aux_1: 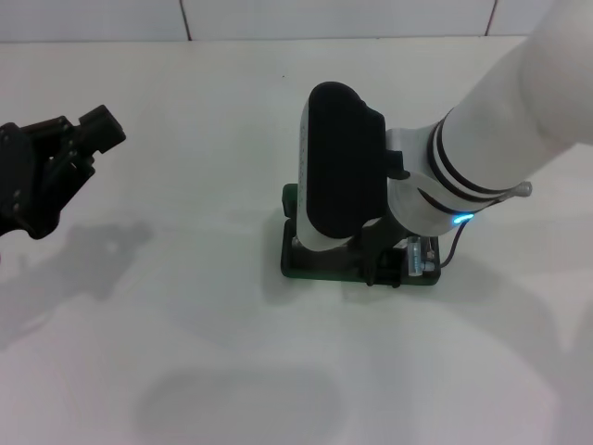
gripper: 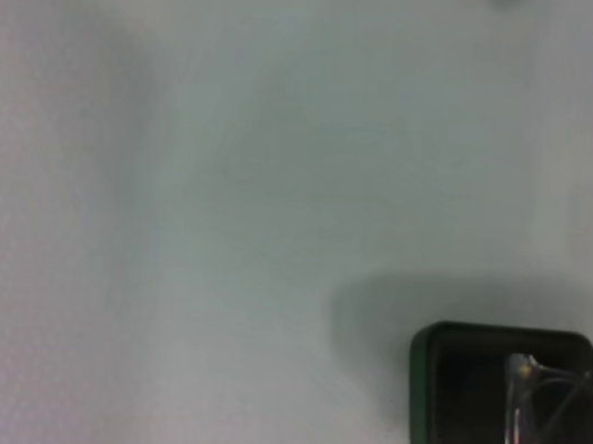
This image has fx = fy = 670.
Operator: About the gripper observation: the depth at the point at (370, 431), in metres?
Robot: 0.244
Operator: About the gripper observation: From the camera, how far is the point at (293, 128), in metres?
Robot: 0.272
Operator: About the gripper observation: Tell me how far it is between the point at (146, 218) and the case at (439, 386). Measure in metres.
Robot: 0.122
